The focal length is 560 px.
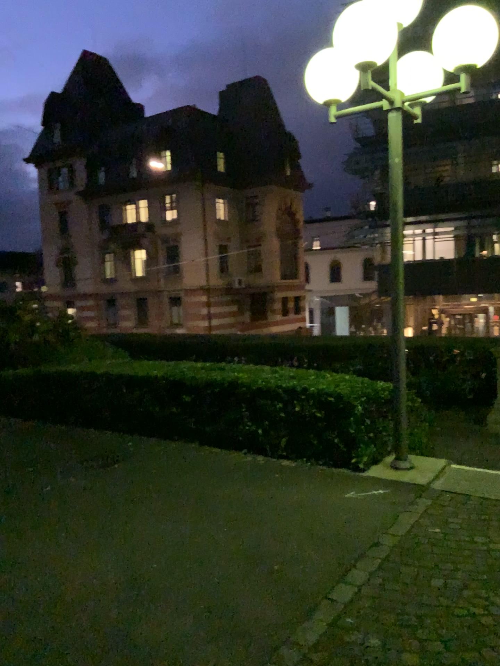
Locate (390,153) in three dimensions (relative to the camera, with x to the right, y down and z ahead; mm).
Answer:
(1251, -1522, 4906)

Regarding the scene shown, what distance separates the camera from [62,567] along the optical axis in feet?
11.1

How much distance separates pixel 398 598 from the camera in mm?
2904

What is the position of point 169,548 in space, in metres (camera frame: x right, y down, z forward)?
(-0.51, 1.43, 3.56)

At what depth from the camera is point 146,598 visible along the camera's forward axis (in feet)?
9.75

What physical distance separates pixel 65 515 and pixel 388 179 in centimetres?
384

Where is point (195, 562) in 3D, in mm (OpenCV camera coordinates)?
(-325, 1432, 3365)

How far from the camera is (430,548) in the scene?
345 cm

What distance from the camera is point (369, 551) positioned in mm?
3424

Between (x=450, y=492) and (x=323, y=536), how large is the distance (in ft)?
4.35

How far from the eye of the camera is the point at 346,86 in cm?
443

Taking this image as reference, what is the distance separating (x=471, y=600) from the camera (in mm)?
2871

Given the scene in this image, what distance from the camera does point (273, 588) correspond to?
3.03 m

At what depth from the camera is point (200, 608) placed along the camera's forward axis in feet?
9.36
